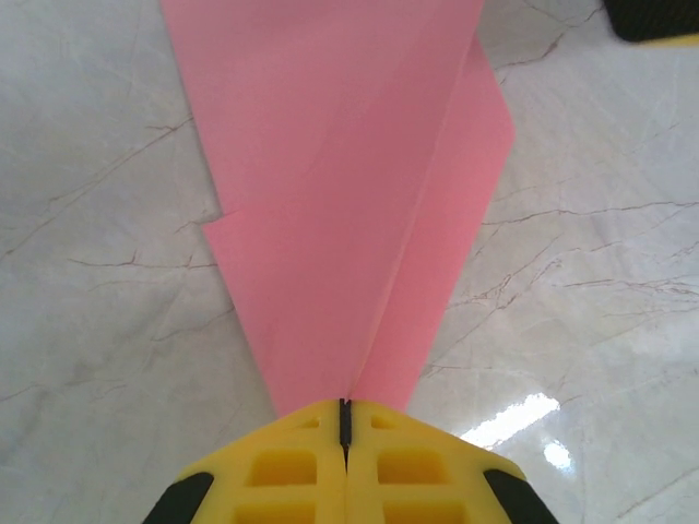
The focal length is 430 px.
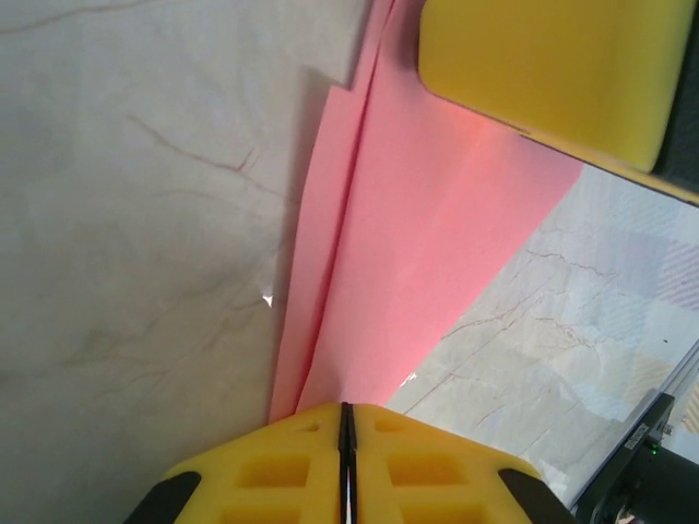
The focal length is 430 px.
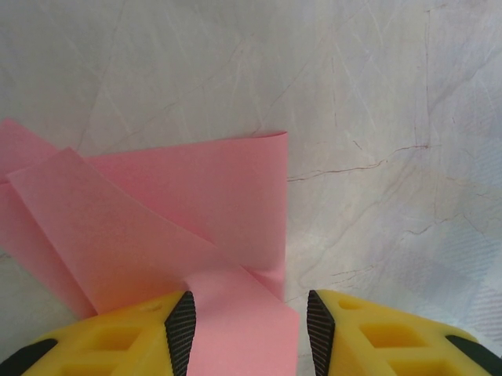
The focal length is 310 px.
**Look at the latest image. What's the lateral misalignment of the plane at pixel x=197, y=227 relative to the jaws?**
15 millimetres to the left

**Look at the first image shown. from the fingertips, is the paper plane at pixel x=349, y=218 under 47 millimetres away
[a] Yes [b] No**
b

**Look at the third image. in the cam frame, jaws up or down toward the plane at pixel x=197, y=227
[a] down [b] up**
b

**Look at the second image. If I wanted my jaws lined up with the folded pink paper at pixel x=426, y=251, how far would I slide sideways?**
19 millimetres to the right

